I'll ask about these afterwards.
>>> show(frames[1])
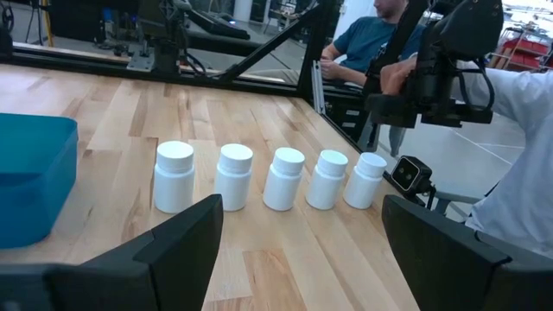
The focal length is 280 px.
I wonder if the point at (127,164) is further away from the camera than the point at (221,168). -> Yes
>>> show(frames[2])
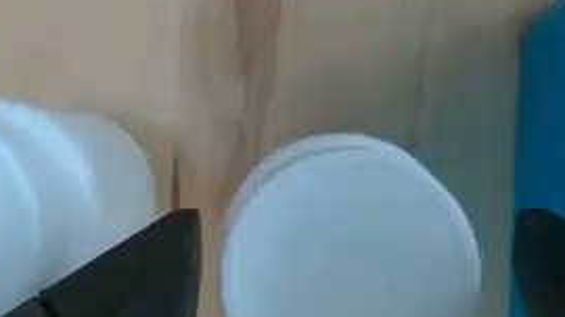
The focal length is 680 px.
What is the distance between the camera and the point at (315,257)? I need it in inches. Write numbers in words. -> Four inches
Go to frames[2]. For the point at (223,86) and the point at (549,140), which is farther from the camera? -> The point at (223,86)
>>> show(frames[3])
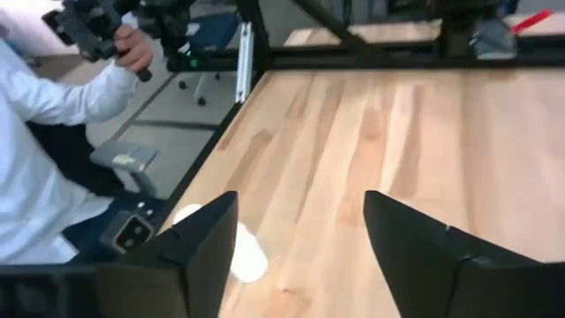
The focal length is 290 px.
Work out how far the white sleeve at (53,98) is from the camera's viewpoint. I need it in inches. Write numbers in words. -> Twenty-seven inches
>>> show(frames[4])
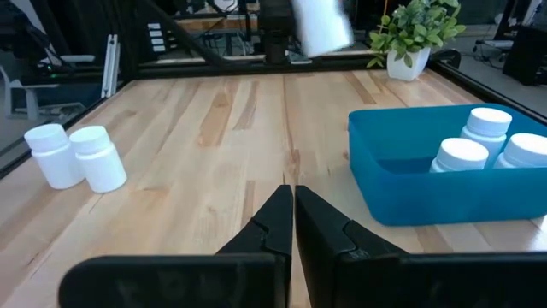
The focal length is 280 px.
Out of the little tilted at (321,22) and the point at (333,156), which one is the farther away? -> The point at (333,156)
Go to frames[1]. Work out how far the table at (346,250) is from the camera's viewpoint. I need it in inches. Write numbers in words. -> Twelve inches
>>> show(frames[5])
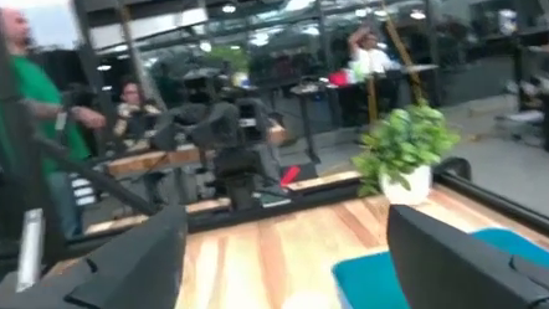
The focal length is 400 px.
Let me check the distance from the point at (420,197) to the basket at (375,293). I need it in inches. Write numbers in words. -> Twelve inches
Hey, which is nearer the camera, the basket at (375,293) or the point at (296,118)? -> The basket at (375,293)
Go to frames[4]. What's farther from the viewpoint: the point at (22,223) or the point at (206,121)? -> The point at (206,121)
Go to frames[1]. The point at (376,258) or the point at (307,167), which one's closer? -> The point at (376,258)
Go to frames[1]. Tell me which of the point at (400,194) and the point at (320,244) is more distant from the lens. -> The point at (400,194)
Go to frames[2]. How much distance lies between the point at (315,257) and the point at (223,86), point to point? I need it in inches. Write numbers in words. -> Three inches
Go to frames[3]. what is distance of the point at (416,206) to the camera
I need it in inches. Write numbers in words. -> Thirteen inches
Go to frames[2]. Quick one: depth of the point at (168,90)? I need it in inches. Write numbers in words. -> Six inches
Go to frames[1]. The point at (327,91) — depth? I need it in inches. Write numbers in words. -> Thirty-six inches
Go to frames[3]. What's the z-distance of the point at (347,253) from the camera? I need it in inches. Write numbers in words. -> Thirteen inches
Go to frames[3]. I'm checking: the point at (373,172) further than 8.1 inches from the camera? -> Yes
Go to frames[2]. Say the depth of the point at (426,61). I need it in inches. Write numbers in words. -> Six inches
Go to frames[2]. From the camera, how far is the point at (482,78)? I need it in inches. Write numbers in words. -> Six inches
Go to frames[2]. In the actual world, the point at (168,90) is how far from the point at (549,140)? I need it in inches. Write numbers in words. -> Three inches
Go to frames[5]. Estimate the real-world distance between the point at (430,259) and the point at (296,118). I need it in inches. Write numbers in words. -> One hundred sixty-one inches
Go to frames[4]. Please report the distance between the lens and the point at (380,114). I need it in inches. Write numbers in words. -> Thirteen inches
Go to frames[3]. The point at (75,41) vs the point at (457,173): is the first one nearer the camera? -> No
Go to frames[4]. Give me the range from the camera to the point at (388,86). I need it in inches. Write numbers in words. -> Twenty-three inches
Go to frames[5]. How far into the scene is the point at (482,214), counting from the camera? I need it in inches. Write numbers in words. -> Twenty-four inches
